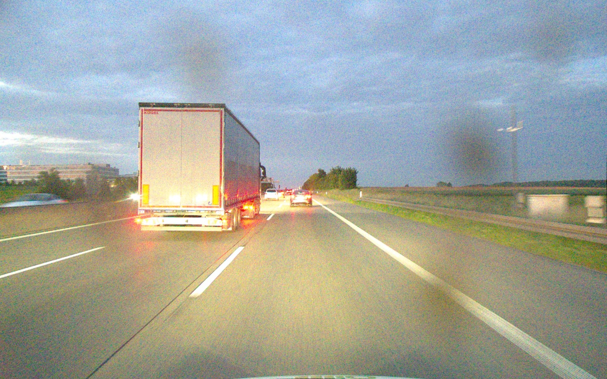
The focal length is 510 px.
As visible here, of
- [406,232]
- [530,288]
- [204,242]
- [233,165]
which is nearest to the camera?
[530,288]

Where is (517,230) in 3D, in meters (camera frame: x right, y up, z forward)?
(6.13, -1.24, 14.99)

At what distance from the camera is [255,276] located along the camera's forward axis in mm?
9215

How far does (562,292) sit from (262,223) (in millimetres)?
16343

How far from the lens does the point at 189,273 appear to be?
957 centimetres

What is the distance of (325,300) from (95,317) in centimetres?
301

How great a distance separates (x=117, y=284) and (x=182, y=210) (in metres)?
5.51

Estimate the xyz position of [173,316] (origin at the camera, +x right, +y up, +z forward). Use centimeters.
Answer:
(-166, -152, 626)

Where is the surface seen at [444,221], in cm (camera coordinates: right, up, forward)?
(578, -142, 2173)

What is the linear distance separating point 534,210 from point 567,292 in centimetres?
1037

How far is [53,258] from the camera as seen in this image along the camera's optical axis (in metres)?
11.4

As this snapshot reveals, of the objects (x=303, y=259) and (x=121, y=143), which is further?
(x=121, y=143)

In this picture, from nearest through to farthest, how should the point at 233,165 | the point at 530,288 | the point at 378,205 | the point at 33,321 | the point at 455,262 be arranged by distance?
1. the point at 33,321
2. the point at 530,288
3. the point at 455,262
4. the point at 233,165
5. the point at 378,205

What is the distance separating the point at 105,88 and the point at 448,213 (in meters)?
14.1

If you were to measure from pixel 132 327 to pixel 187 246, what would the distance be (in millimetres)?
8527

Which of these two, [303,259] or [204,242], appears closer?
[303,259]

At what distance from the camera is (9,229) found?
657 inches

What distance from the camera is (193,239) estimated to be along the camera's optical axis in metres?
16.0

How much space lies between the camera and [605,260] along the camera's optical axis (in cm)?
1033

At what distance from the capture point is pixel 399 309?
6.71m

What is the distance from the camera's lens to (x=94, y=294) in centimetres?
756

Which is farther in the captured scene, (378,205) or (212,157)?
(378,205)

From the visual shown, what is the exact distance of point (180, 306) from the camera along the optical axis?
6784 millimetres
